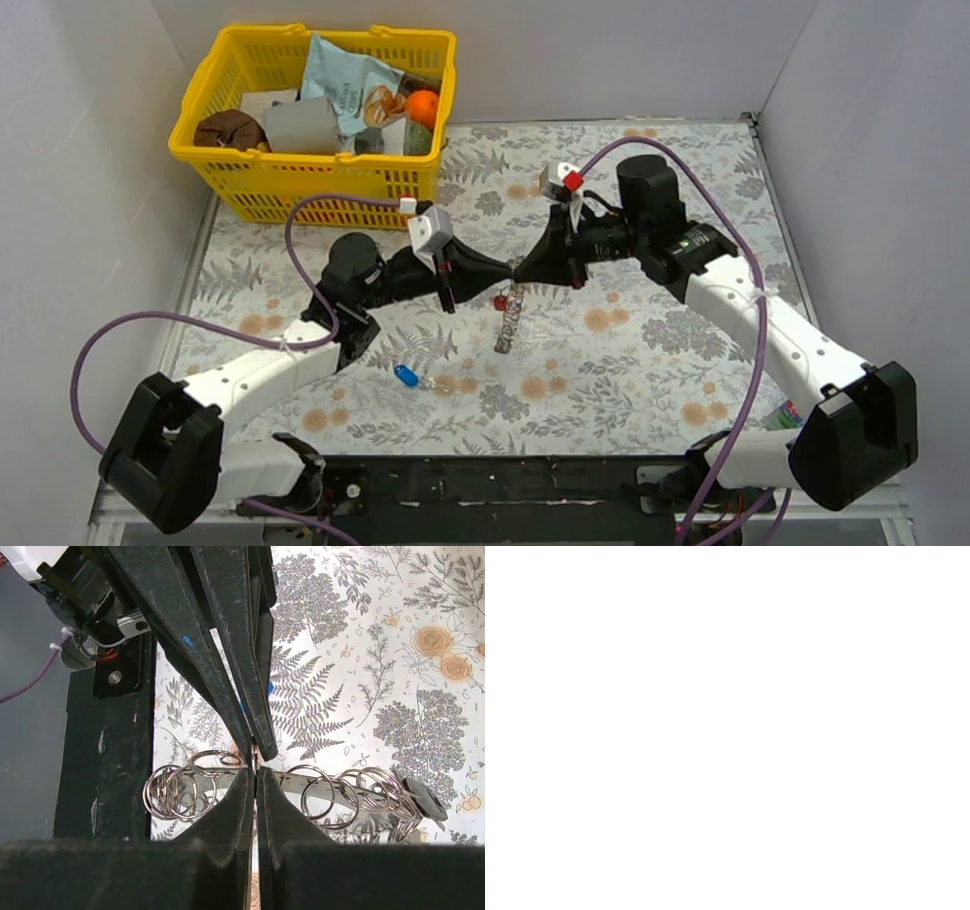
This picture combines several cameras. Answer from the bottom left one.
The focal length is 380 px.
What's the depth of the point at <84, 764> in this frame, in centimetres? 47.8 centimetres
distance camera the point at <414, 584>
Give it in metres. 0.443 metres
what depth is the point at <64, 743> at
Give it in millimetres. 501 millimetres
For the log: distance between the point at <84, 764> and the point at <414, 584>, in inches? 18.0 inches
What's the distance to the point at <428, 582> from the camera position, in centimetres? 43.9 centimetres
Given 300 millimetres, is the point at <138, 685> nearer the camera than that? No
